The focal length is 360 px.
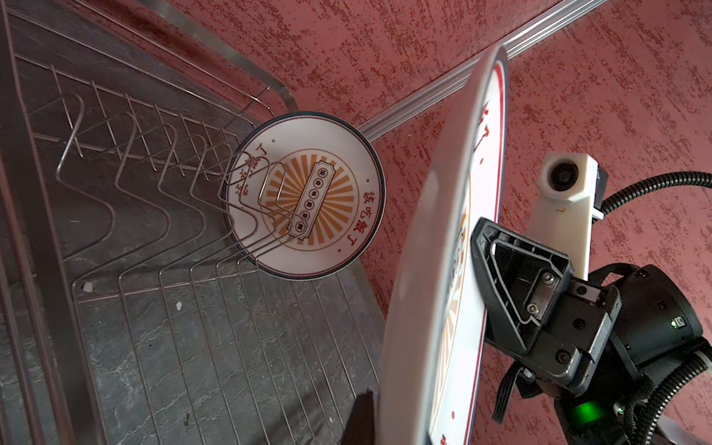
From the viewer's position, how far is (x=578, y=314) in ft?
0.702

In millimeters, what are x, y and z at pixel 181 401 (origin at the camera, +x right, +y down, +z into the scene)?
(-132, 128, 294)

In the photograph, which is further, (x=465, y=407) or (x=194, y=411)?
(x=194, y=411)

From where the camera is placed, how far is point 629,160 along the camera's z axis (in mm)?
638

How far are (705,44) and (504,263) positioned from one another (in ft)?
2.475

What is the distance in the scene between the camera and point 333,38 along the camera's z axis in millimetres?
546

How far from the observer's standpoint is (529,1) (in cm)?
63.7

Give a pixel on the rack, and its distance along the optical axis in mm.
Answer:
(208, 332), 345 mm

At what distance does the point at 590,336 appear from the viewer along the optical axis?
0.206m

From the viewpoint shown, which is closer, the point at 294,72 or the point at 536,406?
the point at 294,72

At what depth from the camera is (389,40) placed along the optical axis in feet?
1.952

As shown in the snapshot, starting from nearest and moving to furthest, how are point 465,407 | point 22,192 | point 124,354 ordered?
point 22,192 → point 465,407 → point 124,354

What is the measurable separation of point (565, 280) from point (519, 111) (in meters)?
0.603

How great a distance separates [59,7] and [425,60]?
0.544 metres

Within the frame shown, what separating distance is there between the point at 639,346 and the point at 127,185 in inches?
16.94

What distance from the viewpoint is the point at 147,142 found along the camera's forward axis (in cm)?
37.4

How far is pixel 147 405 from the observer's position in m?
0.271

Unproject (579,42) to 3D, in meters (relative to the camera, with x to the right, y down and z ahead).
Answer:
(0.462, -0.346, 0.691)

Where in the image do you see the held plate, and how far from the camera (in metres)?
[435, 303], 0.070 metres
